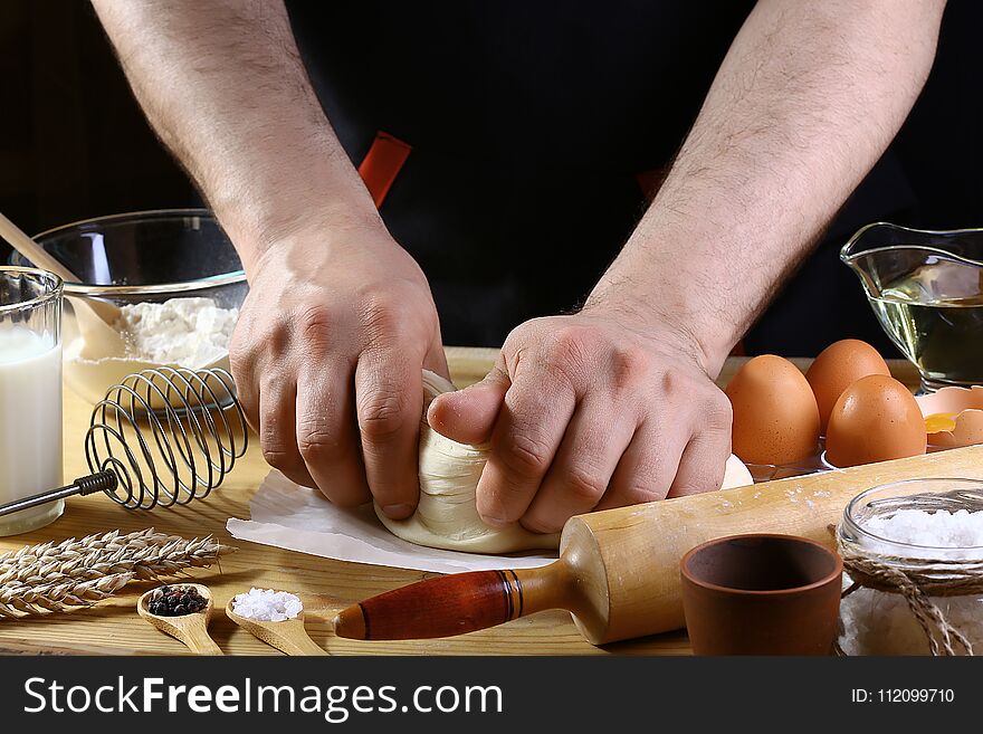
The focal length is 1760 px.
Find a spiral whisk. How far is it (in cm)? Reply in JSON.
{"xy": [166, 436], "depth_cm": 101.7}
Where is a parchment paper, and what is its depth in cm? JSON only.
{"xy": [351, 533], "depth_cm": 88.0}
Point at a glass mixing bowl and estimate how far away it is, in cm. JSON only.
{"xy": [140, 278], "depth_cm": 117.3}
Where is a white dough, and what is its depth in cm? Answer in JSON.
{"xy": [459, 501], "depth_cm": 85.3}
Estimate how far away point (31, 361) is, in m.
0.896
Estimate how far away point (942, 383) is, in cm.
103.2
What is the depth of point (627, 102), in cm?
116.3
